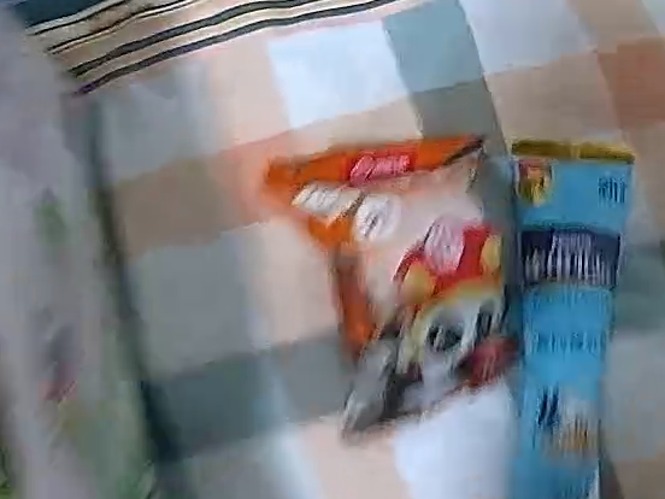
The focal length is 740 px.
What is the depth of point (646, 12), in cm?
25.3
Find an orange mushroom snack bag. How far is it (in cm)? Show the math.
Position in the image: (416, 252)
Opposite edges: (368, 145), (443, 399)
Apparent size = sqrt((443 - 368)^2 + (399 - 145)^2) = 265 px
Actual size ≈ 8.0 cm
Distance = focal length * actual size / apparent size = 740 * 8.0 / 265 = 22.3 cm
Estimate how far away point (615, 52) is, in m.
0.252
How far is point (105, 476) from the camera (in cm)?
19.1
